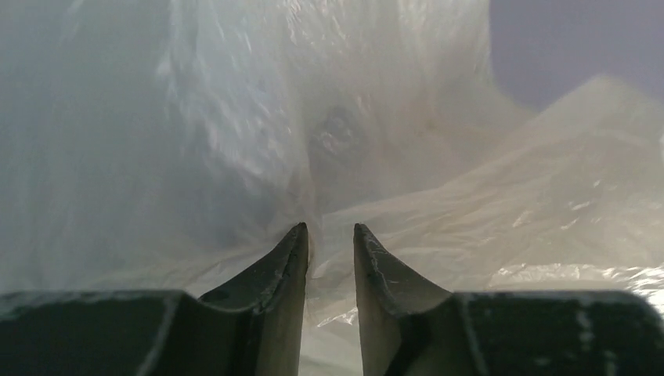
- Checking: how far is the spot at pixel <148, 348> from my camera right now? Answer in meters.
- 0.030 meters
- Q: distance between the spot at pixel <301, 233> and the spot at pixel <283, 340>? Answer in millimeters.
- 55 millimeters
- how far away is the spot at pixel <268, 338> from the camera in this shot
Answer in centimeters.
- 6.1 centimeters
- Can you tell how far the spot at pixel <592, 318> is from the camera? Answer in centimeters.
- 3.2 centimeters
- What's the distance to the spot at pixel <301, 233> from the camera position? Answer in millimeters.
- 131 millimeters
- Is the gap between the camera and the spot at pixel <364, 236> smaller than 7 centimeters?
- no
